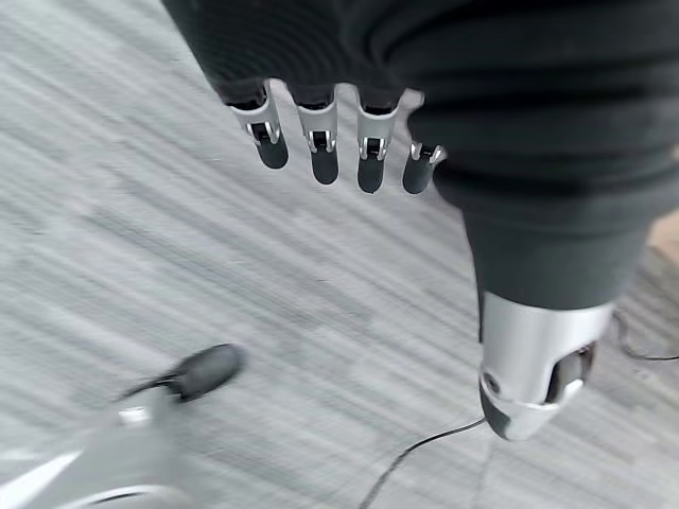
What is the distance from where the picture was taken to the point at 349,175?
70.2cm

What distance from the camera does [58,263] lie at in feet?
1.73

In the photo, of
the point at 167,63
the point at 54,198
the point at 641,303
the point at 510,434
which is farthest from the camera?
the point at 641,303

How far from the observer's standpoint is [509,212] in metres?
0.06

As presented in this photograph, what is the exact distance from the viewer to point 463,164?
0.07m

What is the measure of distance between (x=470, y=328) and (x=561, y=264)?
726 mm

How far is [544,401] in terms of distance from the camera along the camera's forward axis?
0.264ft

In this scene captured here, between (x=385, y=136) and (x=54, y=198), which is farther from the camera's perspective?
(x=54, y=198)

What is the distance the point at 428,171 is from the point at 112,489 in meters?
0.32

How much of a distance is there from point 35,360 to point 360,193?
61.9 centimetres

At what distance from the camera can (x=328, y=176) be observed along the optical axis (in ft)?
0.63

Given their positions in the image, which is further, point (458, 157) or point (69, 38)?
point (69, 38)

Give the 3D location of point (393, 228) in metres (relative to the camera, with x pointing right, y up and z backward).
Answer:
(0.103, 0.095, -0.715)

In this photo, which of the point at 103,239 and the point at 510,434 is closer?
the point at 510,434

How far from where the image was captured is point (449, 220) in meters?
0.76

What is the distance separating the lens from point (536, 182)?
57 millimetres

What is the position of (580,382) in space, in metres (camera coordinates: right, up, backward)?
(0.054, -0.025, -0.075)

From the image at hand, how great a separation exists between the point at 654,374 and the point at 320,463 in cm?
94.6

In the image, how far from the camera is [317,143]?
0.555 feet

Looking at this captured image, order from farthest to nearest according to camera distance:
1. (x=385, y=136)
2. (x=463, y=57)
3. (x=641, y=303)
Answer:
1. (x=641, y=303)
2. (x=385, y=136)
3. (x=463, y=57)

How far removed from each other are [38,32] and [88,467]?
28.36 inches

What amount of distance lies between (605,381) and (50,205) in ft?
4.07

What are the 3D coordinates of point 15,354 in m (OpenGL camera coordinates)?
(-0.496, -0.125, -0.497)
